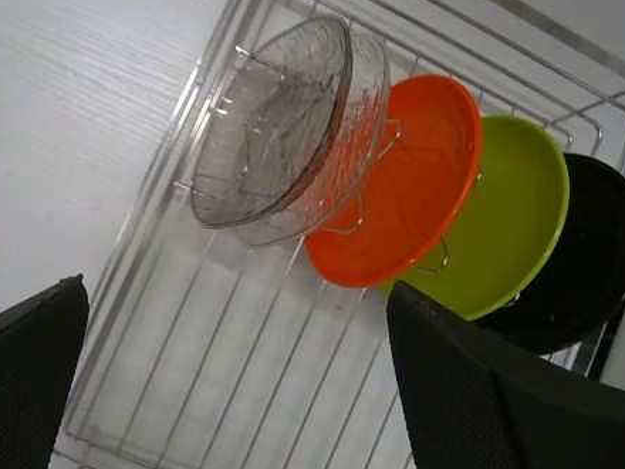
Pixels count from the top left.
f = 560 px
For the dish rack seen at [235, 419] to get to the green plate seen at [500, 242], it must be dragged across the image to the right.
Of the orange plate seen at [415, 192] and the black plate seen at [591, 270], the object farther from the gripper's fingertips is the black plate.
Looking at the image, the black plate seen at [591, 270] is positioned relative to the dish rack seen at [235, 419] in this vertical direction: up.
In image terms, the vertical direction the green plate seen at [500, 242] must move to reach the dish rack seen at [235, 419] is down.
